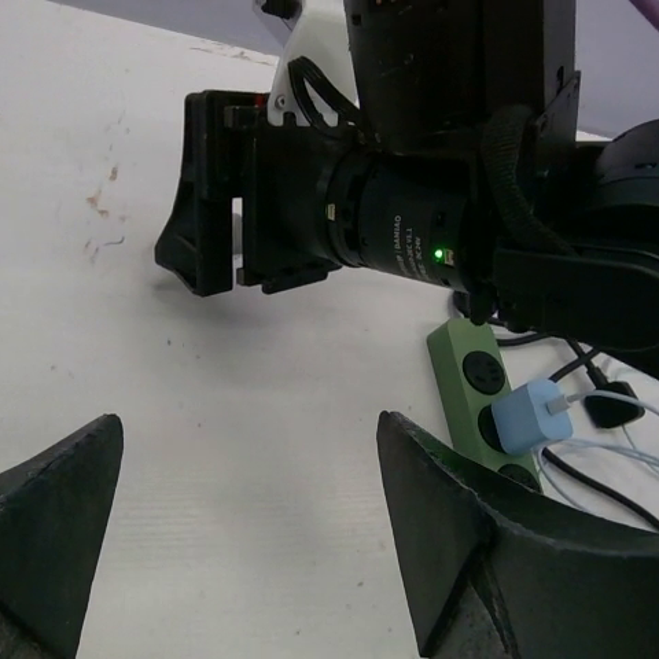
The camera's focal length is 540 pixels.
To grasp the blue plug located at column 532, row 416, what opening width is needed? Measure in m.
About 0.054 meters
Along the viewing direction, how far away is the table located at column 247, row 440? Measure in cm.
About 36.0 centimeters
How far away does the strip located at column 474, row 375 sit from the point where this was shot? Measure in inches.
About 15.9 inches
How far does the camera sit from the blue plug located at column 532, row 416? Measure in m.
About 0.355 meters
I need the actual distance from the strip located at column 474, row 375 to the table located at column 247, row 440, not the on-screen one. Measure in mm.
About 179 millimeters
